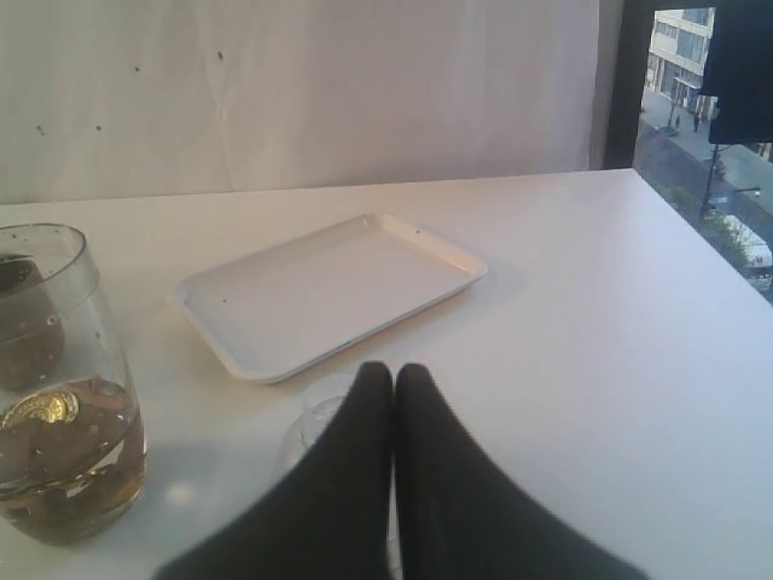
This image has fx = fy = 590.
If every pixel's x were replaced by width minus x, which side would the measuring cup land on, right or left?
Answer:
Right.
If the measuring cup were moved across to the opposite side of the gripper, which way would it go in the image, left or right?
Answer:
Right.
